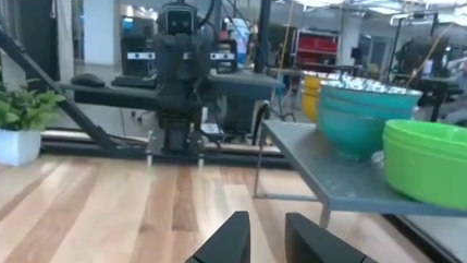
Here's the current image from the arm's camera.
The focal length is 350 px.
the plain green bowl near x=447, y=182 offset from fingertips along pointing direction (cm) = 17
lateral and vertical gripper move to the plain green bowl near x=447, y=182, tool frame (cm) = 17 right, 6 down
